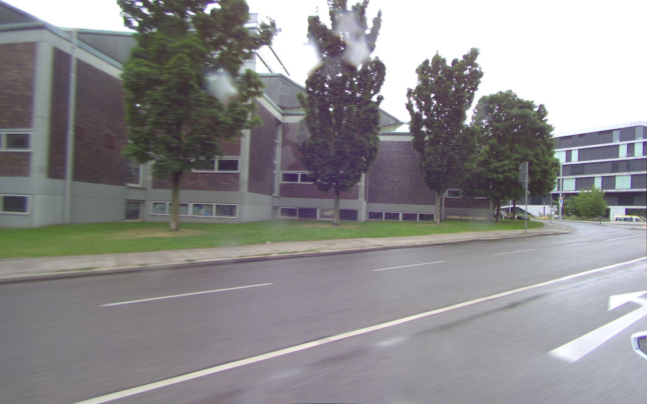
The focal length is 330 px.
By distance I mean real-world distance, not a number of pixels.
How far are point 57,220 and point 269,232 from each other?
10818 mm

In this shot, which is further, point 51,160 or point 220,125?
point 51,160

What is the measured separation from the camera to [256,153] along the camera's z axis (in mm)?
23103

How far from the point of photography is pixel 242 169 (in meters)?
21.3

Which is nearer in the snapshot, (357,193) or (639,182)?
(357,193)

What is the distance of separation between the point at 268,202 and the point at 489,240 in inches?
627

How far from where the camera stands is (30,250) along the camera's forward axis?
956 cm

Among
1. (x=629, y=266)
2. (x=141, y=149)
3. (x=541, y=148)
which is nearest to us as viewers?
(x=629, y=266)

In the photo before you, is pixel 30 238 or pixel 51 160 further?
pixel 51 160

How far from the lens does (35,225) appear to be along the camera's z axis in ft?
50.7

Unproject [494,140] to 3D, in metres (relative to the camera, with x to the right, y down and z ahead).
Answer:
(18.50, -6.77, 36.34)

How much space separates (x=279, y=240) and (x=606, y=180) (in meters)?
94.1

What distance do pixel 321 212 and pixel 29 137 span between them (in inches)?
765

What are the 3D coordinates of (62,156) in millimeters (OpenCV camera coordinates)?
(-13265, -2347, 16688)

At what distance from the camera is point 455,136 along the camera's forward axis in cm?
2566

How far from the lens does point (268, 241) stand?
13.2 meters

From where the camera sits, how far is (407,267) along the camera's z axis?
854 centimetres

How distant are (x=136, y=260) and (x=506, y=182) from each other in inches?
1186

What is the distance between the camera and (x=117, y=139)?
19989 millimetres

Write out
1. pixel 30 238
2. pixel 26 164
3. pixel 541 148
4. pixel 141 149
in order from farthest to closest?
1. pixel 541 148
2. pixel 26 164
3. pixel 141 149
4. pixel 30 238

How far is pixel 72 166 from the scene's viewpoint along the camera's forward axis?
17.2 metres

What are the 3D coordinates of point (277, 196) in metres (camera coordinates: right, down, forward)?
(-4.08, -0.66, 28.21)

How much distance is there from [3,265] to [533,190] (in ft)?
121
